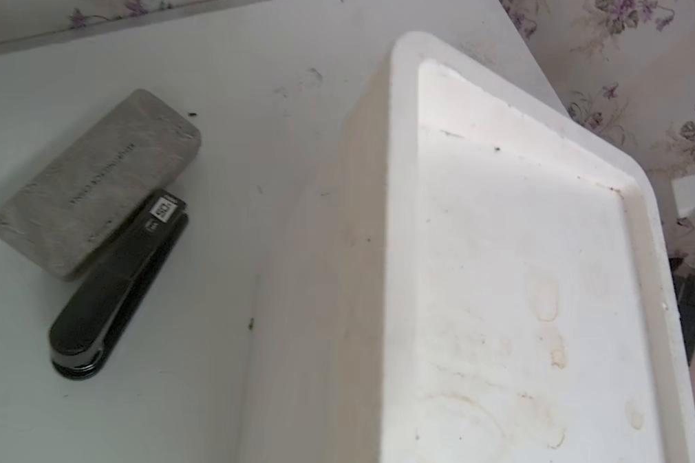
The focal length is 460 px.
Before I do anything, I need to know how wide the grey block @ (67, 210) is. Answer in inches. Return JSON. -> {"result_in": 2.7}
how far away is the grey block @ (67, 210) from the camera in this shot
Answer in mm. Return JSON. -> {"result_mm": 351}
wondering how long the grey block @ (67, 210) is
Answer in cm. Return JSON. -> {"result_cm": 15.9}
